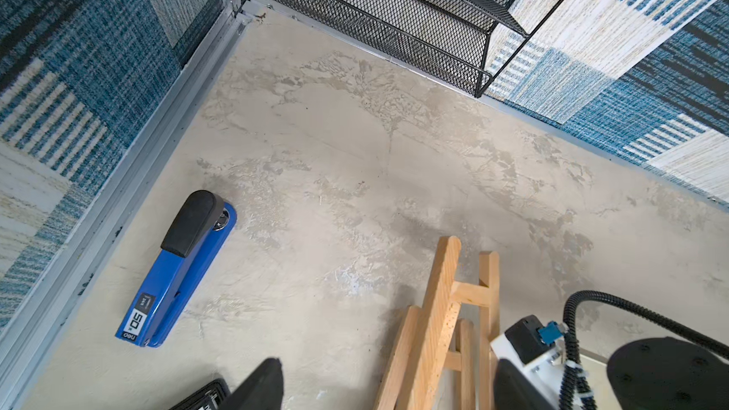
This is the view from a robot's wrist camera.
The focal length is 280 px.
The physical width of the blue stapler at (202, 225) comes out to 5.0 centimeters.
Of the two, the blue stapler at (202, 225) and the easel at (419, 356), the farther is the blue stapler.
